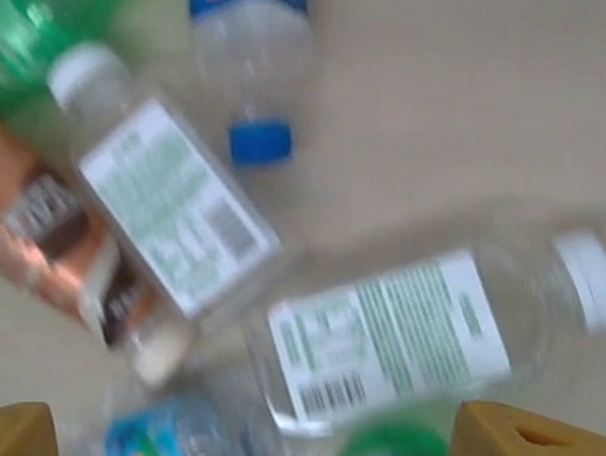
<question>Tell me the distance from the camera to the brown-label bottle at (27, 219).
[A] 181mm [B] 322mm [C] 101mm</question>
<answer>[B]</answer>
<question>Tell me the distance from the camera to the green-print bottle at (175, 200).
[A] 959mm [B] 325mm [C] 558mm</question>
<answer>[B]</answer>
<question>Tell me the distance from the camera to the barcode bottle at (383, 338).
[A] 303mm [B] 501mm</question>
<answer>[A]</answer>
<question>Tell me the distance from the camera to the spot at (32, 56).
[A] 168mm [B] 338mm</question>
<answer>[B]</answer>
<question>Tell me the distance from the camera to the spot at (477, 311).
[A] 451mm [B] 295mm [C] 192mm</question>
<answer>[B]</answer>
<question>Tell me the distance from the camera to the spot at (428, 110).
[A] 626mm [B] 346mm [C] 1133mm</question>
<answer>[B]</answer>
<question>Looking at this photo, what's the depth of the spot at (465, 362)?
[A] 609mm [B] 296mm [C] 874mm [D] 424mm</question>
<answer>[B]</answer>
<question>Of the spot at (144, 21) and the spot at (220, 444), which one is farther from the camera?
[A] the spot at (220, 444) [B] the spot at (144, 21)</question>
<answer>[B]</answer>
